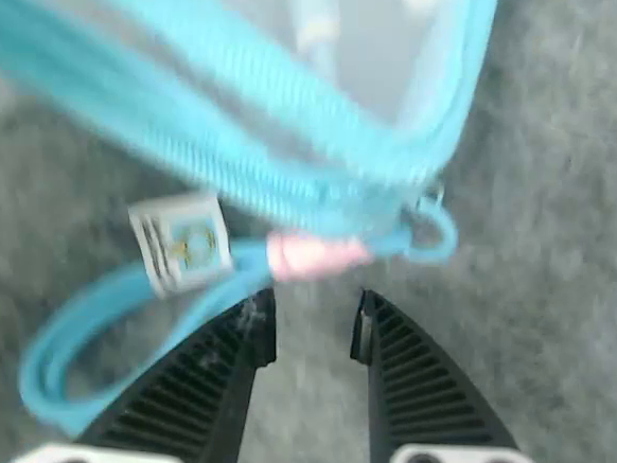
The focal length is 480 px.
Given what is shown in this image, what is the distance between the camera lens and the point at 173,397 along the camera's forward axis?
9.1 centimetres

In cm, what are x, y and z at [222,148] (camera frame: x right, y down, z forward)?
(-2.2, -2.1, 12.1)

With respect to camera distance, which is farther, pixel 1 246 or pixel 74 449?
pixel 1 246

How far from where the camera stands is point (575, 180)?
0.581 ft

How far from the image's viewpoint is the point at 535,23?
0.178m

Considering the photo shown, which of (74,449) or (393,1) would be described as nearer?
(74,449)

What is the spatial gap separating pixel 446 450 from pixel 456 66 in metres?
0.101

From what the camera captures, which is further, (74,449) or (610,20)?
(610,20)

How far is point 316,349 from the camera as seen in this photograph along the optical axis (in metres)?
0.178

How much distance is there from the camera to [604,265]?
0.173 m

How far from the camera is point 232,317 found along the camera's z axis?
0.119 m

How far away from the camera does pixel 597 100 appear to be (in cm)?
17.8

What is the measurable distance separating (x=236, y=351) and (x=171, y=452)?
31mm

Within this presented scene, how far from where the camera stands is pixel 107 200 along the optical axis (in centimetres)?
18.8

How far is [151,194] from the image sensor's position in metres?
0.186

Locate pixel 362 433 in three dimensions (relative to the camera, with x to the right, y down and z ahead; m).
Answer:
(0.019, 0.073, 0.172)

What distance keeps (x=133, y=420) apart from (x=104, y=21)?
13.7 cm

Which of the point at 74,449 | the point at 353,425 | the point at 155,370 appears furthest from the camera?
the point at 353,425

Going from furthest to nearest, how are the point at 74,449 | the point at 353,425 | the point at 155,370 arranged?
the point at 353,425
the point at 155,370
the point at 74,449

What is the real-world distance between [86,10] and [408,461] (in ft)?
0.563

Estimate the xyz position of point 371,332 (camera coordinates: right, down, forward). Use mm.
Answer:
(16, 25, 119)

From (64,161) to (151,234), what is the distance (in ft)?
0.150

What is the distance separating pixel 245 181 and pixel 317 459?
0.108m
